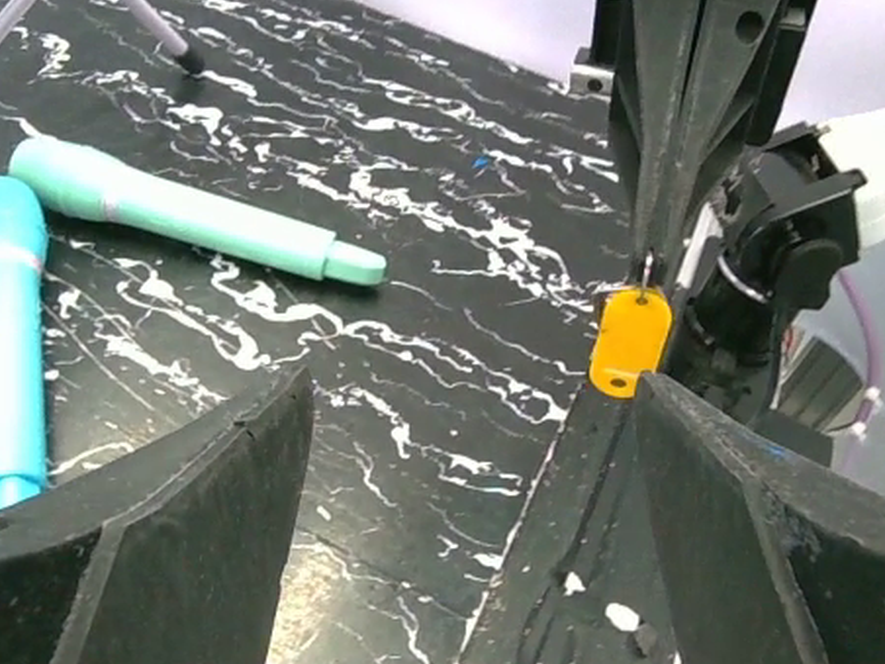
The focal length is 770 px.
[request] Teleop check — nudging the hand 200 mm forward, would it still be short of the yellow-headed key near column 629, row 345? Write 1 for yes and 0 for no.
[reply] 0
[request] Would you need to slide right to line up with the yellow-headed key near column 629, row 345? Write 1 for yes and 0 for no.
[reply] 1
